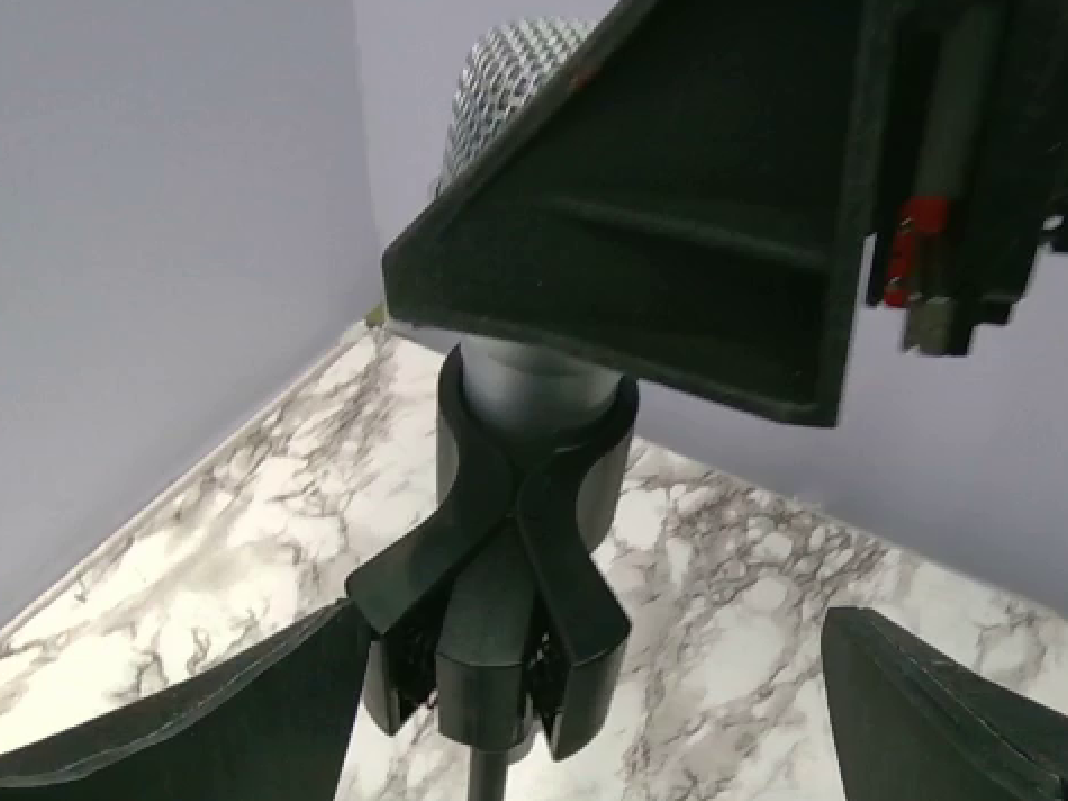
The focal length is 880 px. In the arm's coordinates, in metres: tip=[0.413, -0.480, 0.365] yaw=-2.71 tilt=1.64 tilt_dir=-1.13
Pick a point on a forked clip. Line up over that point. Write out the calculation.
Forked clip: at (493, 581)
Spot straight below the gripper: (594, 674)
Offset right in the picture ~ -0.020 m
Offset up in the picture ~ 0.019 m
Picture right, in the arm's axes = (cos(yaw), sin(yaw)) = (cos(-2.71), sin(-2.71)) = (-0.908, -0.418)
Picture up, in the arm's axes = (-sin(yaw), cos(yaw)) = (0.418, -0.908)
Move = offset right * picture right + offset up * picture up = -0.020 * (-0.908, -0.418) + 0.019 * (0.418, -0.908) = (0.026, -0.009) m
Target = tip + move = (0.413, -0.480) + (0.026, -0.009) = (0.439, -0.489) m
Distance to move = sqrt(0.026**2 + (-0.009)**2) = 0.028 m
Already lined up (within 0.02 m)? 0.028 >= 0.02, so no
